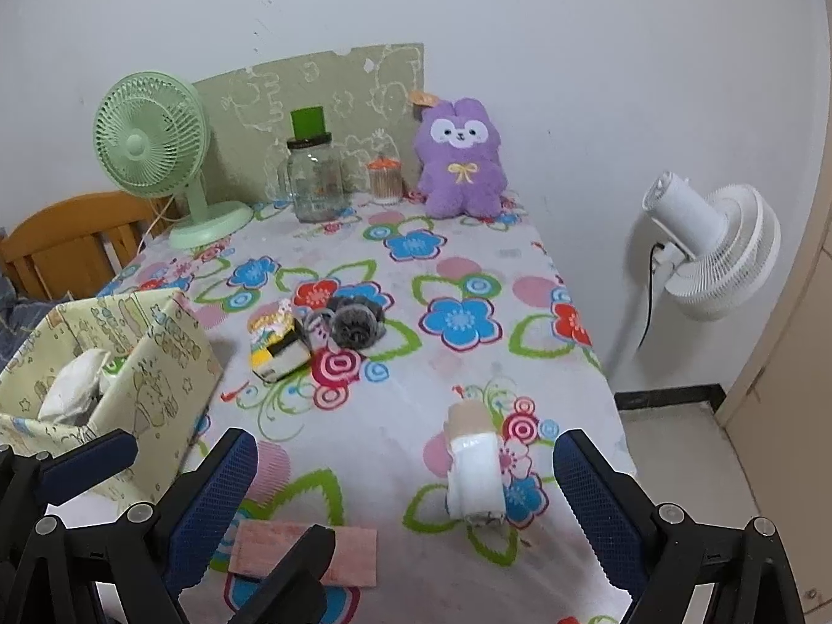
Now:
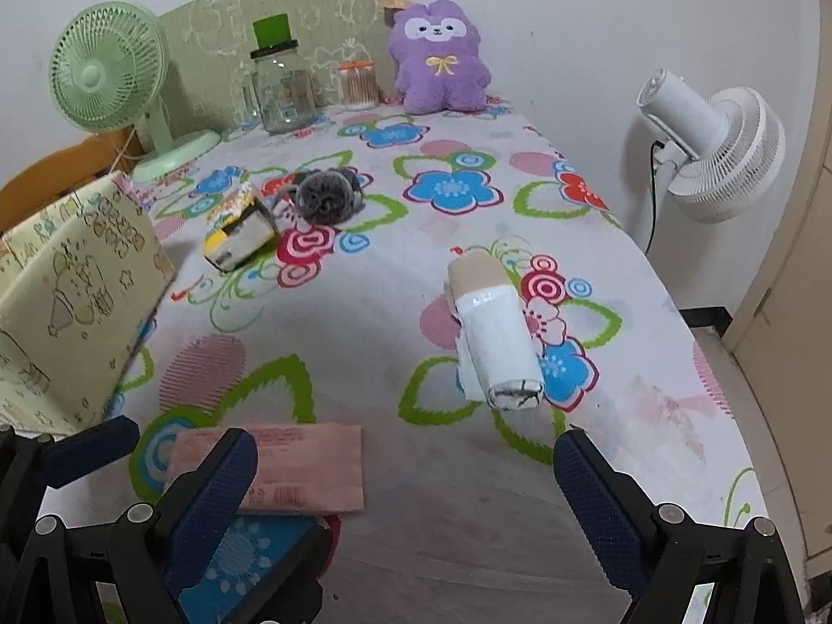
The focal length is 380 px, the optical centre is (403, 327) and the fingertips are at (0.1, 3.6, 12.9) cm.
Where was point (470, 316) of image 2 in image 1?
[459, 455]
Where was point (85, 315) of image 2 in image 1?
[158, 419]
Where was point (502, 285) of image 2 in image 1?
[485, 433]
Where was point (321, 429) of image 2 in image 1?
[348, 530]
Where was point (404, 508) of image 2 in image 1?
[402, 587]
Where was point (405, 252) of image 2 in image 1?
[416, 388]
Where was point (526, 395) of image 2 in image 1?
[491, 520]
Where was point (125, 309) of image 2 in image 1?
[186, 410]
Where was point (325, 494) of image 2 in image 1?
[350, 574]
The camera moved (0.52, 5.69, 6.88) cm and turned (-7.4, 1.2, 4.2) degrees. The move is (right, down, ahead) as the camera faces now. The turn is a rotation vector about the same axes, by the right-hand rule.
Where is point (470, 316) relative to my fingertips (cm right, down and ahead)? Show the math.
Match in image 1: (459, 455)
Lens distortion: too large to triangulate
Estimated depth ≈ 18.1 cm
Right of the camera = (x − centre x) × depth ÷ focal length = (470 − 403) × 18.1 ÷ 380 = 3.2 cm
Down from the camera = (y − centre y) × depth ÷ focal length = (316 − 327) × 18.1 ÷ 380 = -0.5 cm
Offset = (right, down, depth) − fingertips = (3.2, -0.5, 18.1) − (0.1, 3.6, 12.9) = (3.1, -4.1, 5.2) cm
Between the fingers? no
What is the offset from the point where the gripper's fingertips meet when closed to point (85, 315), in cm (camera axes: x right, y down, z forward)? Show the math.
Match in image 1: (158, 419)
Lens distortion: too large to triangulate
Estimated depth ≈ 16.0 cm
Right of the camera ≈ -18.2 cm
Down from the camera ≈ -0.7 cm
Offset = (right, down, depth) − fingertips = (-18.2, -0.7, 16.0) − (0.1, 3.6, 12.9) = (-18.3, -4.3, 3.1) cm
Between the fingers? no
